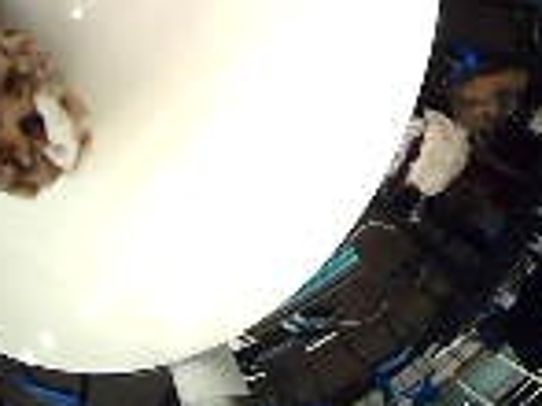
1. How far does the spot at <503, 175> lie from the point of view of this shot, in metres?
1.261 metres
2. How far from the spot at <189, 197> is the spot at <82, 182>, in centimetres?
7.9 centimetres
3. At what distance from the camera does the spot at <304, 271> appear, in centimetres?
33.8 centimetres
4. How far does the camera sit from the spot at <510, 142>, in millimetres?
1238 millimetres
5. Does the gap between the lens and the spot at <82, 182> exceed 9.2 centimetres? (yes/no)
yes
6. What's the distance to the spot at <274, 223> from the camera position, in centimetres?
27.1 centimetres
